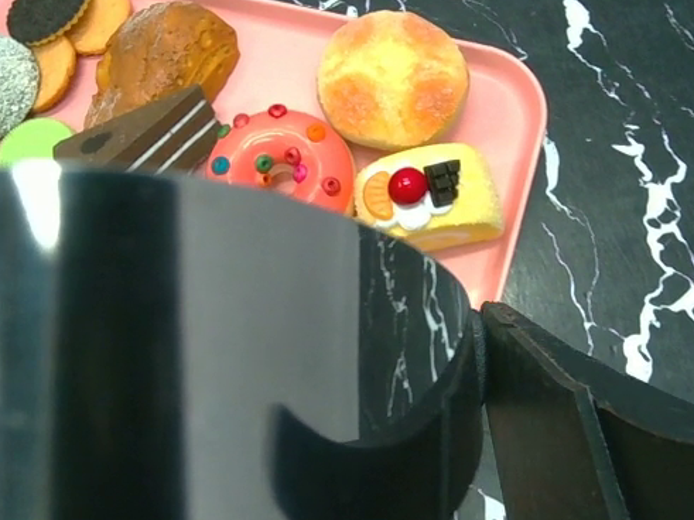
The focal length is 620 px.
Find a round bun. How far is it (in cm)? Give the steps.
Location: (392, 79)
Edges: (318, 81), (468, 81)
Span in the image = 468 - 318 = 150 px
True span ≈ 6.5 cm
Depth = focal length · true span / span in the image = 620 · 6.5 / 150 = 26.9 cm
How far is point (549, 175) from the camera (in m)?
0.281
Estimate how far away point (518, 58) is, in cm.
29.6
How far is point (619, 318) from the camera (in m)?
0.263
